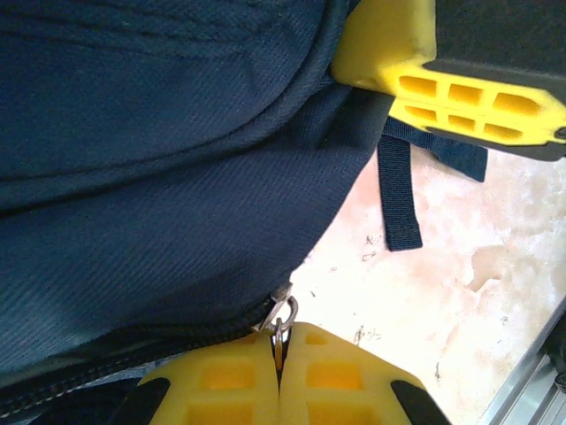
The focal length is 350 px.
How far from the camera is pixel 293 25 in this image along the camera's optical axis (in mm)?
94

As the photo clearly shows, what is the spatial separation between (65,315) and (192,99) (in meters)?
0.058

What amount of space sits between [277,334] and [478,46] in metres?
0.076

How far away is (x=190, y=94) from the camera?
8.6 cm

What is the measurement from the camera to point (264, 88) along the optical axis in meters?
0.094

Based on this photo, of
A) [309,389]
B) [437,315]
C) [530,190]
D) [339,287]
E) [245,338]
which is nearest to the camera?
[309,389]

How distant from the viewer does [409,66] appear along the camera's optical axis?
7.9 centimetres

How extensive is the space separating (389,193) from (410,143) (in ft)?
0.123

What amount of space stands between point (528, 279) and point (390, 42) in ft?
0.829

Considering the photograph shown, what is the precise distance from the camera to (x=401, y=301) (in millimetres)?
205

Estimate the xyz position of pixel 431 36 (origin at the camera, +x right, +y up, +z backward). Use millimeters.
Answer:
(33, 38, -73)

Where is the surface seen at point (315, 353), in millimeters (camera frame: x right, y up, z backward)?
(8, -29, -74)

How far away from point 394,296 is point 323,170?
14.0 centimetres

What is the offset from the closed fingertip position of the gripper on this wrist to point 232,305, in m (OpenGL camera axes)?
(-0.013, 0.009, -0.002)

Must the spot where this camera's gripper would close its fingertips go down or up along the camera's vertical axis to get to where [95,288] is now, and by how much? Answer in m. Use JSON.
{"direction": "up", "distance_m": 0.018}

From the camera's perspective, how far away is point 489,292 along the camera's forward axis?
23.7cm

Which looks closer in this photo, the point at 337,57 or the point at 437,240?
the point at 337,57

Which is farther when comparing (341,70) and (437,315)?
(437,315)

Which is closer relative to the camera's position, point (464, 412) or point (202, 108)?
point (202, 108)

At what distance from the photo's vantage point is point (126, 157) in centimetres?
8.3

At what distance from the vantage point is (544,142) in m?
0.091

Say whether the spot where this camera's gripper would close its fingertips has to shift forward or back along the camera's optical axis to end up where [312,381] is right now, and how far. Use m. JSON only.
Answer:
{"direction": "back", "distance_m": 0.022}

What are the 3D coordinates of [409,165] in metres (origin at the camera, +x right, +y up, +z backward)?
(0.082, 0.031, -0.214)

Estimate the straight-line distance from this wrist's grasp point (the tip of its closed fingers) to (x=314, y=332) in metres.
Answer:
0.014

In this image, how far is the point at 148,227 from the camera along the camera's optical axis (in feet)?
0.269

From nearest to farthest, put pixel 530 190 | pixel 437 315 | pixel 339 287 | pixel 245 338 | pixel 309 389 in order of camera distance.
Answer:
1. pixel 309 389
2. pixel 245 338
3. pixel 339 287
4. pixel 437 315
5. pixel 530 190

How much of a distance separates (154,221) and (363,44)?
0.227 feet
